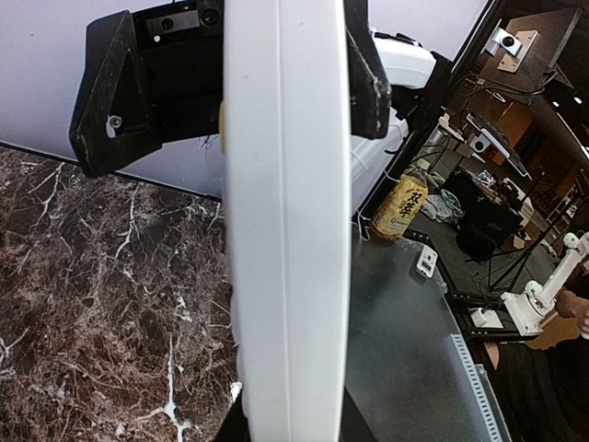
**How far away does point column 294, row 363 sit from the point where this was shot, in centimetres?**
5.3 centimetres

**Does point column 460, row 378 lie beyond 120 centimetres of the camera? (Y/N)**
N

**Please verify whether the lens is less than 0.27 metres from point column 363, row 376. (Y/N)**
N

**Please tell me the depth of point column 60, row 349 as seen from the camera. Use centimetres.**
29.5 centimetres

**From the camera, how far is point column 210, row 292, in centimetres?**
46.5 centimetres

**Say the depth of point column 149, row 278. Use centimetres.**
43.4 centimetres

